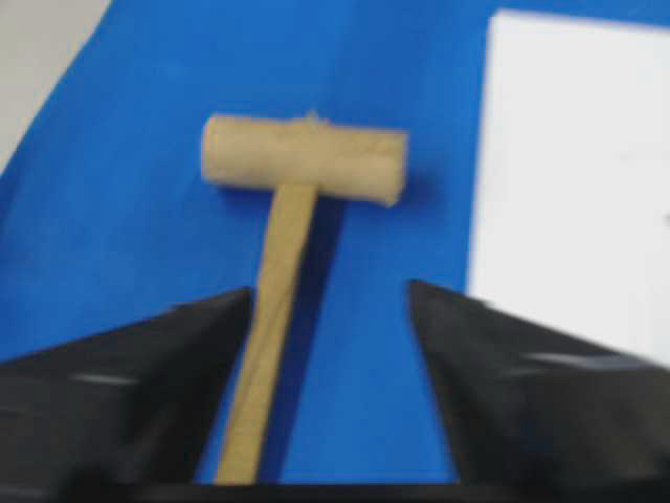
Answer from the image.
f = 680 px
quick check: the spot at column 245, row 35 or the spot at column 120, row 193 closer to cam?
spot at column 120, row 193
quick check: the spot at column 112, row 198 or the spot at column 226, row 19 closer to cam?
spot at column 112, row 198
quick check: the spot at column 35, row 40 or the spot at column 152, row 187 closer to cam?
spot at column 152, row 187
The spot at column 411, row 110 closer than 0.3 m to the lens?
no
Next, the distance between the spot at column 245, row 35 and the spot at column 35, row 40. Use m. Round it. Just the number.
0.16
